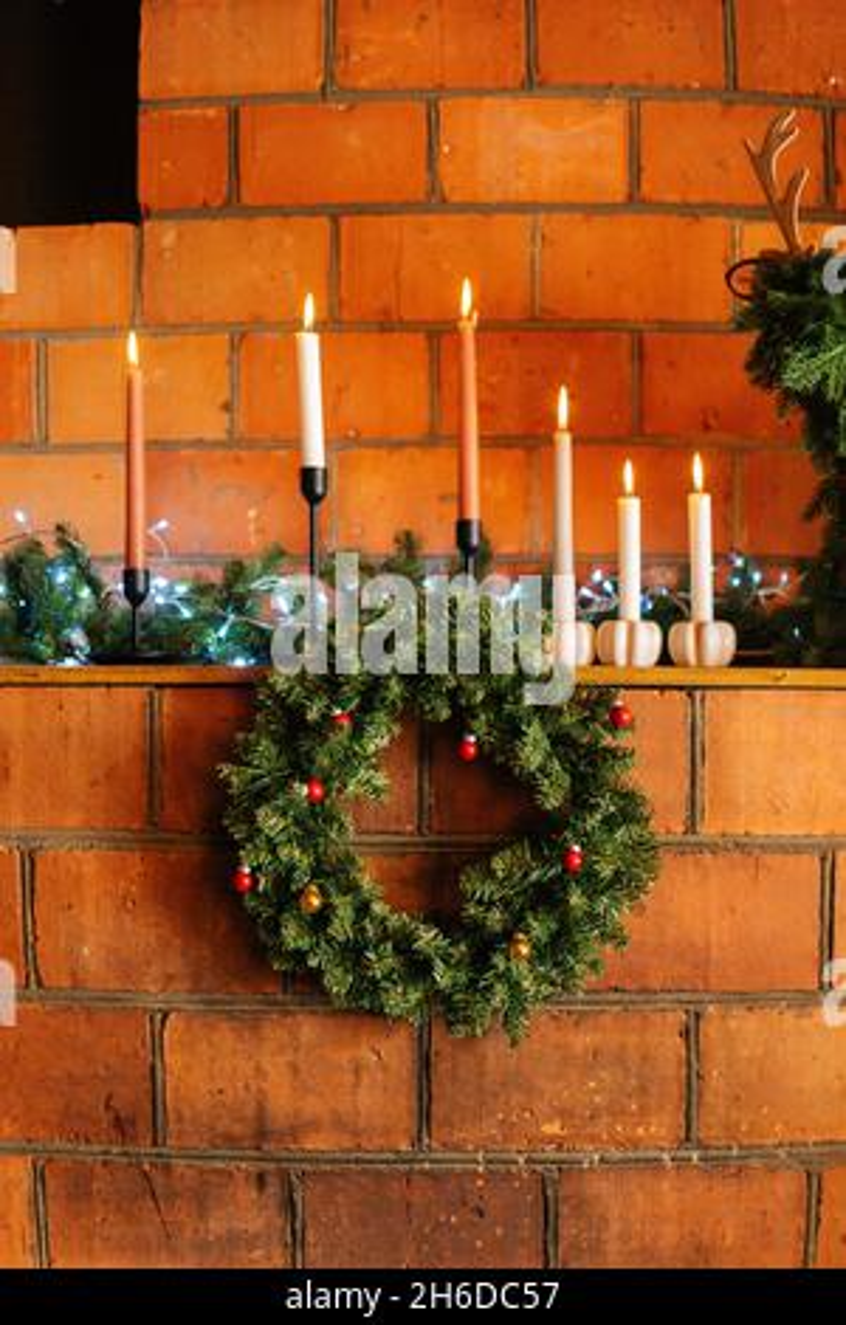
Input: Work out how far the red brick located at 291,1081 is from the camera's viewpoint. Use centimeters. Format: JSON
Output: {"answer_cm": 184.6}
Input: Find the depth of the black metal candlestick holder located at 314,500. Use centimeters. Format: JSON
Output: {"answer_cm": 182.1}
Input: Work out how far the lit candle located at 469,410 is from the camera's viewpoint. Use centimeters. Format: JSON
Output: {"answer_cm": 180.9}
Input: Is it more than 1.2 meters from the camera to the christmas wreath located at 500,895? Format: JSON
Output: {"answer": true}
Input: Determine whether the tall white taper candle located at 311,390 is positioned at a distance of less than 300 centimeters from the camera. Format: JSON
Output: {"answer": true}
